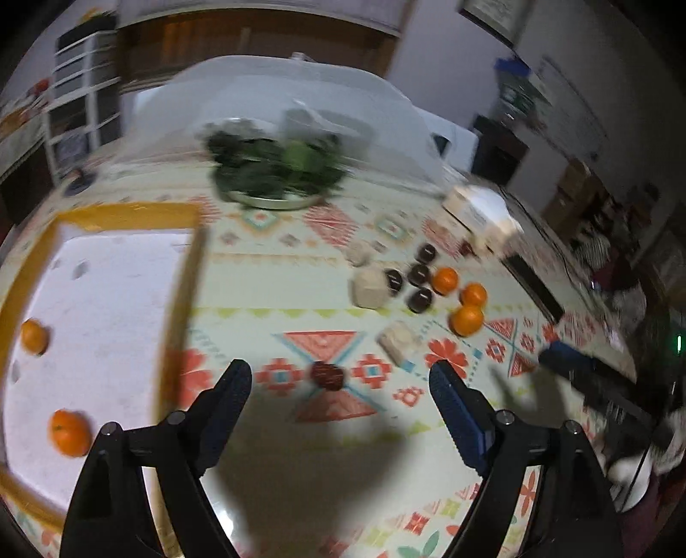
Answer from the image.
Operator: depth of the surface at x=491, y=229
Robot: ~40.4 cm
Operator: depth of the surface at x=523, y=366
Robot: ~26.9 cm
Operator: depth of the surface at x=258, y=301
Robot: ~23.6 cm
Operator: depth of the surface at x=332, y=159
Robot: ~36.7 cm
Operator: depth of the surface at x=380, y=300
Robot: ~25.4 cm
Operator: depth of the surface at x=477, y=89
Robot: ~112.7 cm
